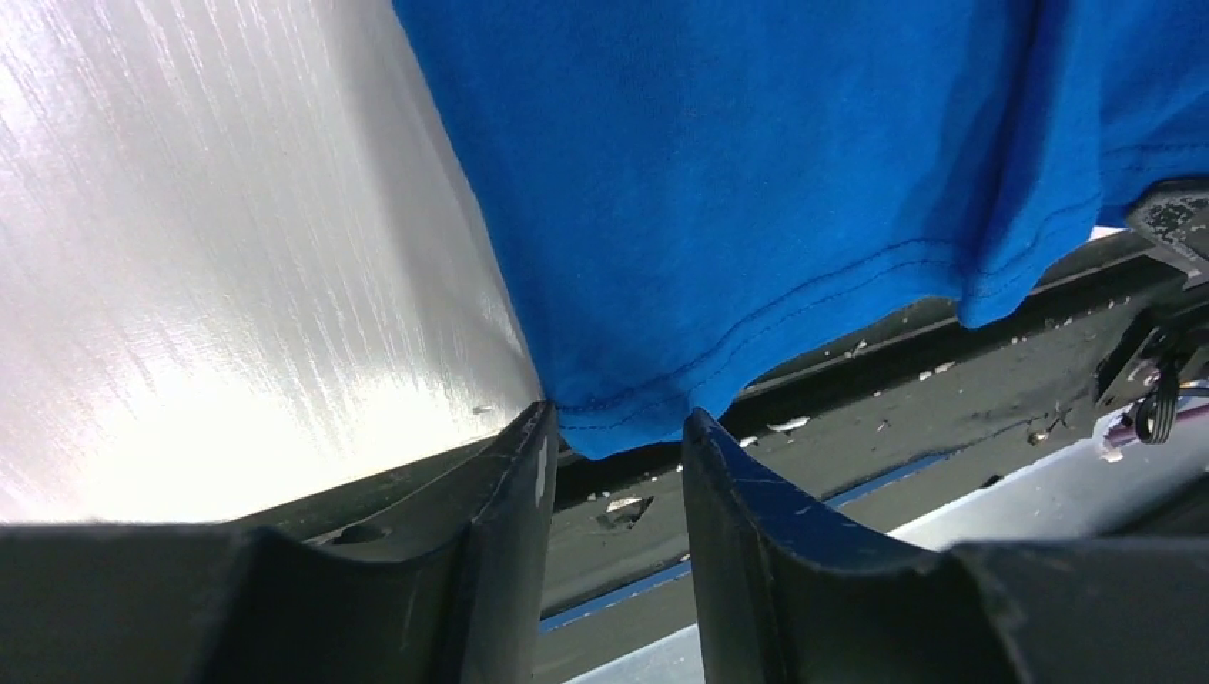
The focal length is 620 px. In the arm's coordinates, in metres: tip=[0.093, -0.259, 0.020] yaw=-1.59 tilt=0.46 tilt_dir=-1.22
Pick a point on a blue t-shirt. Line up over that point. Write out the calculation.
Blue t-shirt: at (762, 167)
Going straight down, the gripper lands at: (606, 409)
Gap right in the picture ≈ 0.036 m
Gap up in the picture ≈ 0.056 m
Picture right, in the arm's axes = (cos(yaw), sin(yaw)) = (cos(-1.59), sin(-1.59)) = (-0.019, -1.000)
Picture up, in the arm's axes = (-sin(yaw), cos(yaw)) = (1.000, -0.019)
Move = gap right · picture right + gap up · picture up = 0.036 · (-0.019, -1.000) + 0.056 · (1.000, -0.019) = (0.055, -0.037) m
Target = tip + move = (0.093, -0.259) + (0.055, -0.037) = (0.148, -0.296) m
Distance to move = √(0.055² + (-0.037)²) = 0.066 m
Lined up before the move (within 0.02 m)? 0.066 ≥ 0.02, so no
